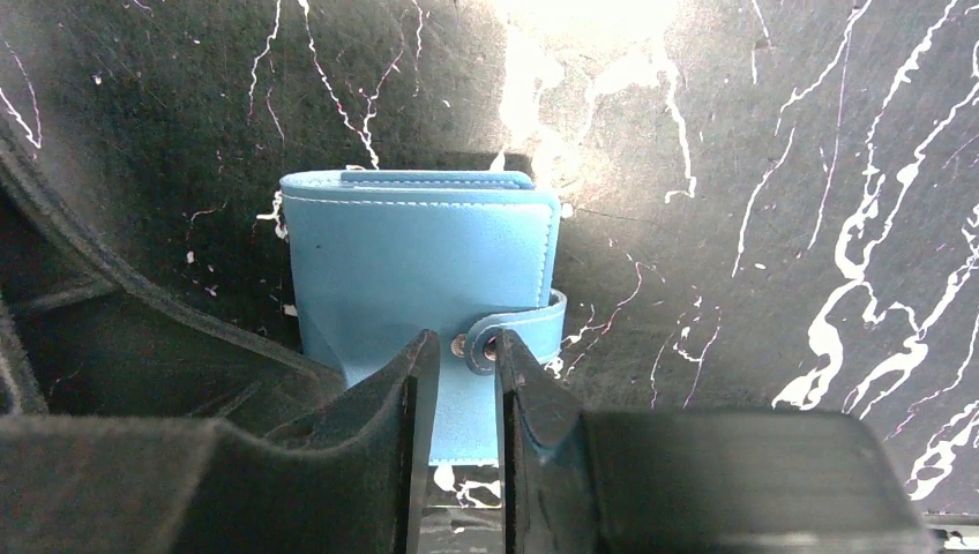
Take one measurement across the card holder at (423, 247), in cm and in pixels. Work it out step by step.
Real span ≈ 8.1 cm
Edges: (299, 317), (562, 317)
Apparent span = 562 − 299 = 263 px
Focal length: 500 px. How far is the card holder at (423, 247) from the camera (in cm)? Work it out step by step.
Distance from the camera = focal length × real span / apparent span = 500 × 8.1 / 263 = 15.4 cm
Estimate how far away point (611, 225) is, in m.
0.169
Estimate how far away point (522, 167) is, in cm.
15.6
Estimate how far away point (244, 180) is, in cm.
14.7
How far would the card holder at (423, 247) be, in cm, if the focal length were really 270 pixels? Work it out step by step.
Distance from the camera = focal length × real span / apparent span = 270 × 8.1 / 263 = 8.3 cm
